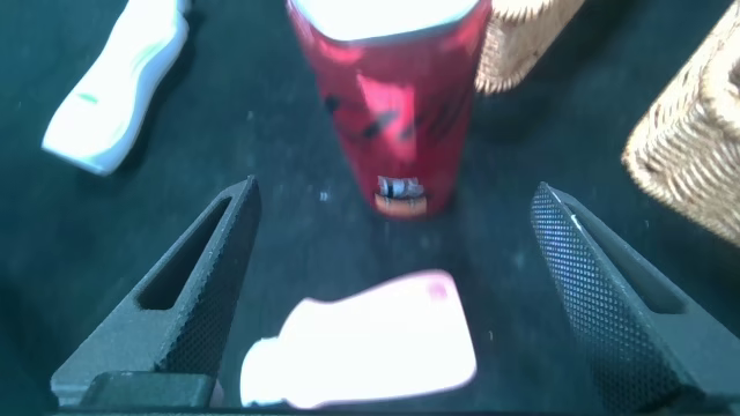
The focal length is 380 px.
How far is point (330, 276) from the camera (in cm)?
21.6
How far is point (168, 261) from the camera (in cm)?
9.0
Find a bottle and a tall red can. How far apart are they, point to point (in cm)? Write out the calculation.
Bottle: pixel (376, 346), depth ≈ 17.9 cm
Tall red can: pixel (397, 76), depth ≈ 9.4 cm
Gap across the image ≈ 9.8 cm
Depth gap = 17.9 - 9.4 = 8.5 cm
Straight-line distance = √(gap across the image² + depth gap²) = √(9.8² + 8.5²) = 13.0 cm
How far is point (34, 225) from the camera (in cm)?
25.4
